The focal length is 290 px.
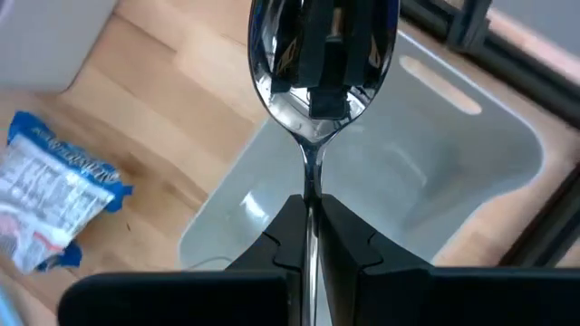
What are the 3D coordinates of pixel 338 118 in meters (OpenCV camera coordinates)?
(0.017, -0.014, 0.099)

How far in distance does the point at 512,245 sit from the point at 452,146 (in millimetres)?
93

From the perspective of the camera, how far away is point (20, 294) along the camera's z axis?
0.943 feet

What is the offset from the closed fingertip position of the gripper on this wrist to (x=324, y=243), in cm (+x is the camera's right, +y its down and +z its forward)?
(0.0, 0.6, -2.3)

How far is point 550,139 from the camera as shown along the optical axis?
0.229 meters

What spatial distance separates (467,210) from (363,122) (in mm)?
103

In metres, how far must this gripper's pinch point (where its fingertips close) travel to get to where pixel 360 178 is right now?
0.145

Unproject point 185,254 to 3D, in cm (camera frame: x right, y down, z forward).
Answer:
(-9.3, 8.5, 26.4)

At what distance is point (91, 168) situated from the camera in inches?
9.38

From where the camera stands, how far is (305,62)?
0.092 meters

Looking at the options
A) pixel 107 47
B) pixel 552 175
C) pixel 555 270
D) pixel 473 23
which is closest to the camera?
pixel 555 270

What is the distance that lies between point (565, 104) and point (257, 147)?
0.239 meters

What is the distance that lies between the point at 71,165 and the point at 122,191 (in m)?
0.049

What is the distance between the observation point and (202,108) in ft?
0.864

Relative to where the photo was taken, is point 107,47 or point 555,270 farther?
point 107,47

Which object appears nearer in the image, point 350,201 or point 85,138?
point 350,201

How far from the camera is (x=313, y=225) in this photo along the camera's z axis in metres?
0.093

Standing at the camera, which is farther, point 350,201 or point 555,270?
point 350,201

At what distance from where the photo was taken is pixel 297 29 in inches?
3.56

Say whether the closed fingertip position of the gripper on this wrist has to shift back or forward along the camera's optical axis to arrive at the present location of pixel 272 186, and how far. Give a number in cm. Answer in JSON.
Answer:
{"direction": "forward", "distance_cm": 14.8}

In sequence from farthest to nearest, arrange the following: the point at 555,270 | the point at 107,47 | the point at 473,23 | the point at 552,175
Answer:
the point at 107,47
the point at 552,175
the point at 473,23
the point at 555,270

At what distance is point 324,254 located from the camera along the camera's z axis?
87 mm

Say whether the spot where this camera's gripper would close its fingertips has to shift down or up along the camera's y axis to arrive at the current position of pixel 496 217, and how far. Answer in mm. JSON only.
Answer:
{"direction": "down", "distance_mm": 27}

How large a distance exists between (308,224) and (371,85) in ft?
0.164

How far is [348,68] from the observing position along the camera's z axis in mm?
94

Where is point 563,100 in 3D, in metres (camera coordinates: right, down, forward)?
(0.205, -0.045, 0.218)
